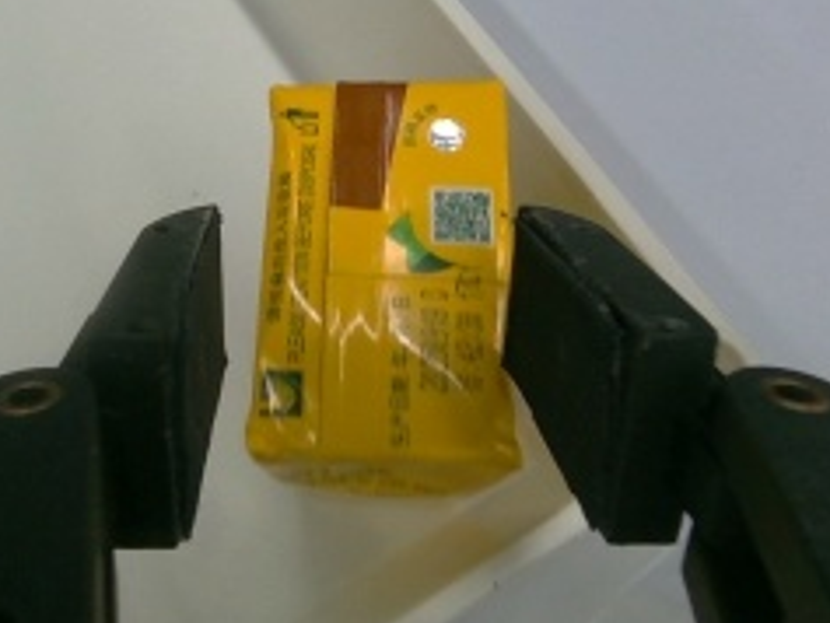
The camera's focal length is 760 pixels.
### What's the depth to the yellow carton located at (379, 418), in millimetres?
108 millimetres

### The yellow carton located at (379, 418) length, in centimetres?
6.4 centimetres

